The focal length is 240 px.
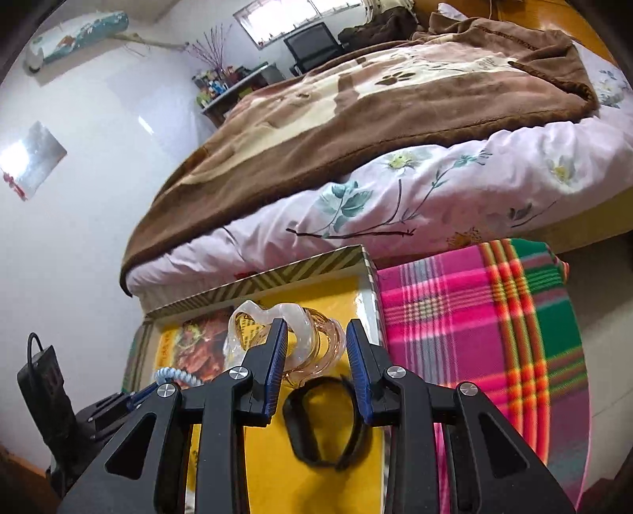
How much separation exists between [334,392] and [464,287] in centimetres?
11.6

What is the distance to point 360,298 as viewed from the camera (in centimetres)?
18.3

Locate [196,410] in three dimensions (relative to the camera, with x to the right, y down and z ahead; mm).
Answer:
(-38, 46, 61)

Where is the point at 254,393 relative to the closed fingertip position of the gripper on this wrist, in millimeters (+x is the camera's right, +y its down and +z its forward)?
(-21, 6, -58)

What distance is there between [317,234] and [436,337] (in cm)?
25.4

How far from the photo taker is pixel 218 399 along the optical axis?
6.2 cm

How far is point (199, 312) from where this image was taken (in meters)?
0.267

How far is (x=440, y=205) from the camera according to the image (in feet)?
0.924

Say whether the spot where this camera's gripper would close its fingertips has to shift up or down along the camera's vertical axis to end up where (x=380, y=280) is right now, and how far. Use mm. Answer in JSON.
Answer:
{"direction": "up", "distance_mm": 24}

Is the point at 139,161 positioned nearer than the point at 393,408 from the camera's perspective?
No

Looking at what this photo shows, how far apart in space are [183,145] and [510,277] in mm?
2182

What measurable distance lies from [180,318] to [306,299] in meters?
0.193

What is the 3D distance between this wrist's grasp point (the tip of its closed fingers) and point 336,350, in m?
0.016

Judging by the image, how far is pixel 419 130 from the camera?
0.355 meters

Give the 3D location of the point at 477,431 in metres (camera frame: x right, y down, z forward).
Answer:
(0.045, 0.046, 0.044)

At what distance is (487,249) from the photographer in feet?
0.496

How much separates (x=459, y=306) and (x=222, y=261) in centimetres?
42.7

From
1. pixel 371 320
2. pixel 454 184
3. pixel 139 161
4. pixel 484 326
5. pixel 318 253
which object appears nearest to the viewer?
pixel 484 326

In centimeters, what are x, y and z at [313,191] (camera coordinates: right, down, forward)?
(-0.1, -12.4, 39.5)

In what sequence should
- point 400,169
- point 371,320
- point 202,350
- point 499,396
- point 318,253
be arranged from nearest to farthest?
point 499,396, point 371,320, point 202,350, point 400,169, point 318,253

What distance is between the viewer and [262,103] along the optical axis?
0.883 meters

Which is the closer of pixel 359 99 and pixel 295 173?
pixel 295 173

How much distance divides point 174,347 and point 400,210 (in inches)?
13.76

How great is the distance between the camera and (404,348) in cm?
14.9

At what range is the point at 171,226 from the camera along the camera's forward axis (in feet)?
1.922

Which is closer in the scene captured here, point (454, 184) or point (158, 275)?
point (454, 184)

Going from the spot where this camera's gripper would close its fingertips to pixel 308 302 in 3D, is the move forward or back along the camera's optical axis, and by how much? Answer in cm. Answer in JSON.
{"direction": "forward", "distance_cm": 7.6}
